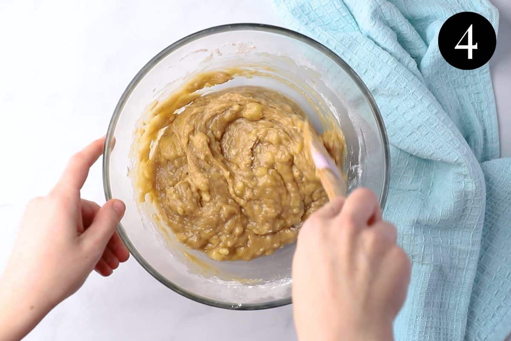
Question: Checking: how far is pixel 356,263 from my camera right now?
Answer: 50.4 centimetres.

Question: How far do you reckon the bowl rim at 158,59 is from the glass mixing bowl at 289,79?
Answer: 14.3 centimetres.

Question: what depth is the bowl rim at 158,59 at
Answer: 61.2 centimetres.

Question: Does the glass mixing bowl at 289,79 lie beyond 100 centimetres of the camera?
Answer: No.

